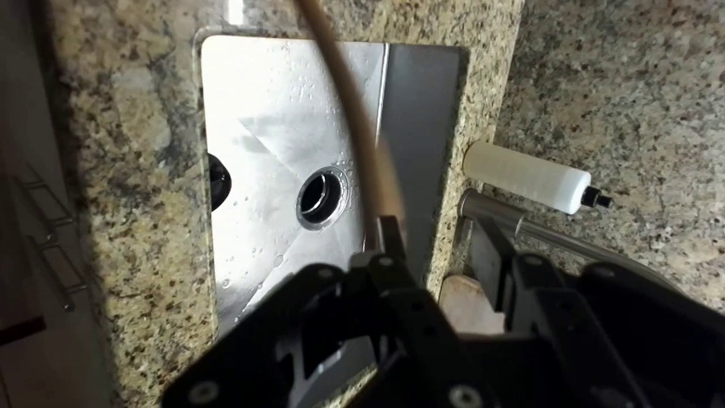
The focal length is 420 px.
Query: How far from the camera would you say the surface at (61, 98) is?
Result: 26 cm
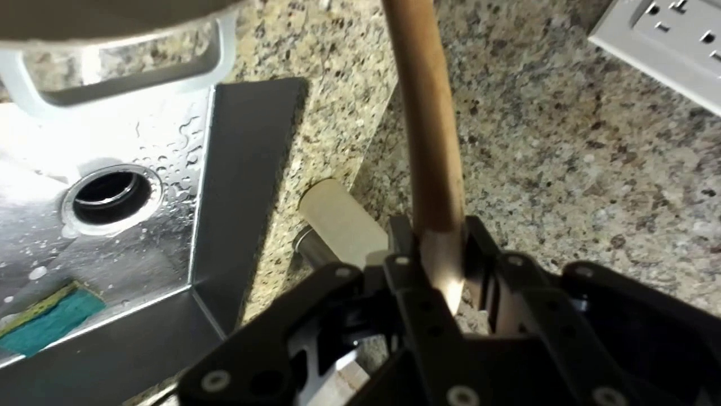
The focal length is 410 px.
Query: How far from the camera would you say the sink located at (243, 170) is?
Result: 51 cm
